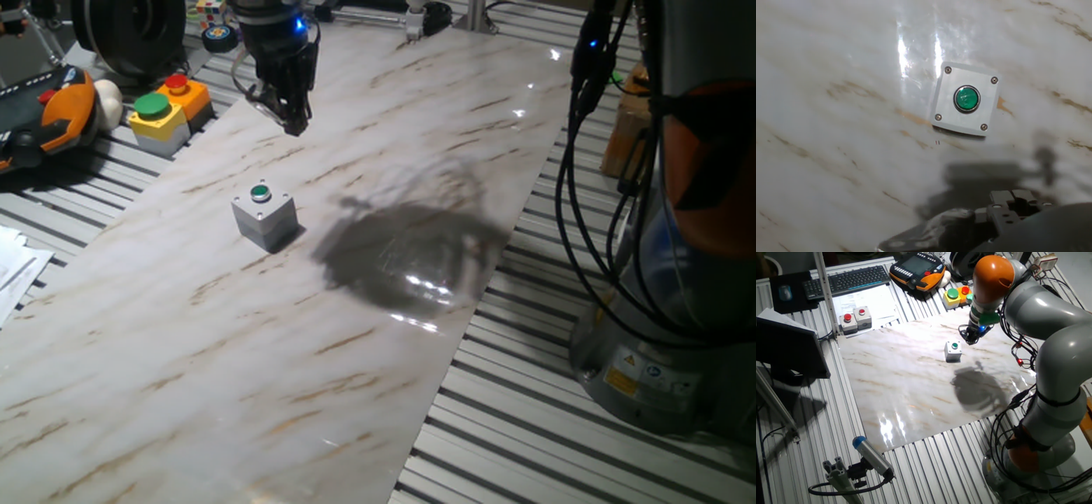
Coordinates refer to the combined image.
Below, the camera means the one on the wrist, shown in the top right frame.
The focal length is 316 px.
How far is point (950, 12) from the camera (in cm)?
41.3
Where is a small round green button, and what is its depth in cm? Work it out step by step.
Location: (967, 99)
Endpoints: (967, 85), (967, 113)
Size in pixels = 113 - 85 = 28 px
Real size ~ 3.0 cm
Distance from the camera = focal length * real size / size in pixels = 316 * 3.0 / 28 = 33.9 cm
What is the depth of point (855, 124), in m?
0.417
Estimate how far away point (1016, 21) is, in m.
0.417
